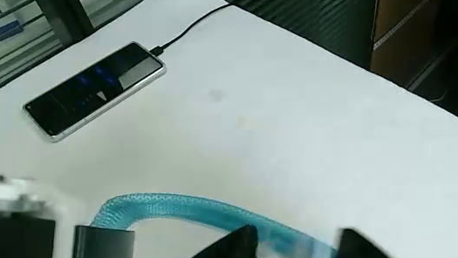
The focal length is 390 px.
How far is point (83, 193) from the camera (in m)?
0.40
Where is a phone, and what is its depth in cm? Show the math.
Location: (94, 90)
Edges: (37, 123), (153, 56)
Apparent span = √((153 − 37)² + (123 − 56)²) = 134 px
Physical span ≈ 15.8 cm
Distance from the camera = focal length × physical span ÷ apparent span = 390 × 15.8 ÷ 134 = 46.0 cm
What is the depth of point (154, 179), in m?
0.41
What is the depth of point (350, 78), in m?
0.47
